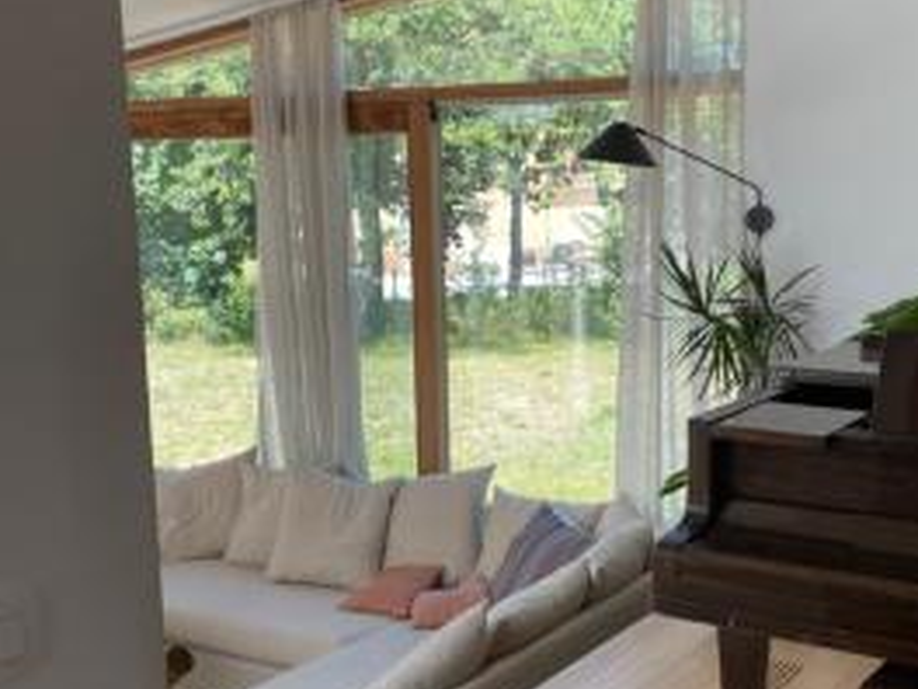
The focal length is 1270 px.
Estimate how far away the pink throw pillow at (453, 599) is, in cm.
516.0
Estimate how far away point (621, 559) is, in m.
4.52
